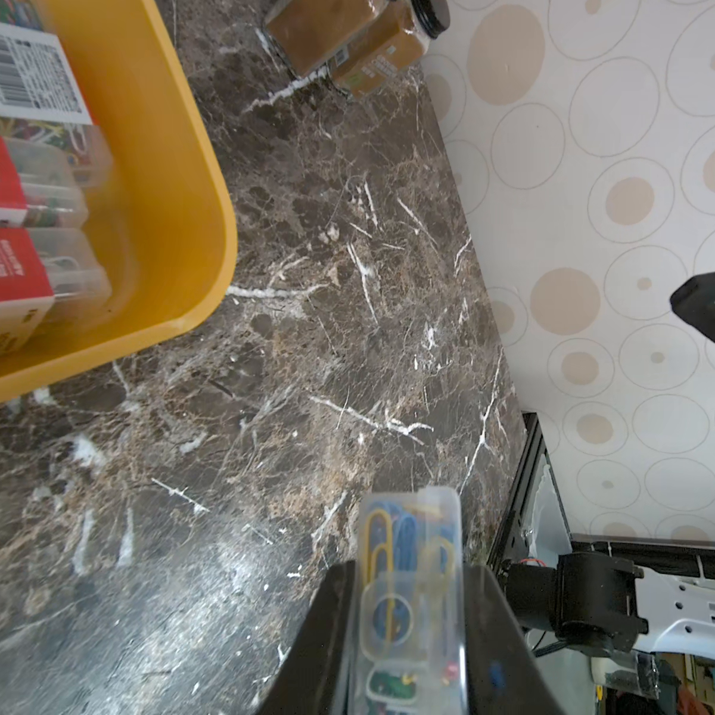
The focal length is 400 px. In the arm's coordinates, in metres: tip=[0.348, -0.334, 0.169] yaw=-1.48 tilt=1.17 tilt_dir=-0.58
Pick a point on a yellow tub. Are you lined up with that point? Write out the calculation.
Yellow tub: at (163, 224)
Going straight down, the gripper lands at: (406, 583)
Error right in the picture ≈ -0.022 m
Error up in the picture ≈ 0.133 m
Picture right, in the arm's axes = (cos(yaw), sin(yaw)) = (cos(-1.48), sin(-1.48)) = (0.091, -0.996)
Picture up, in the arm's axes = (-sin(yaw), cos(yaw)) = (0.996, 0.091)
Move = error right × picture right + error up × picture up = -0.022 × (0.091, -0.996) + 0.133 × (0.996, 0.091) = (0.130, 0.034) m
New position = tip + move = (0.348, -0.334) + (0.130, 0.034) = (0.478, -0.300) m
Distance to move = √(0.130² + 0.034²) = 0.134 m
Lined up (within 0.02 m)? 0.134 ≥ 0.02, so no
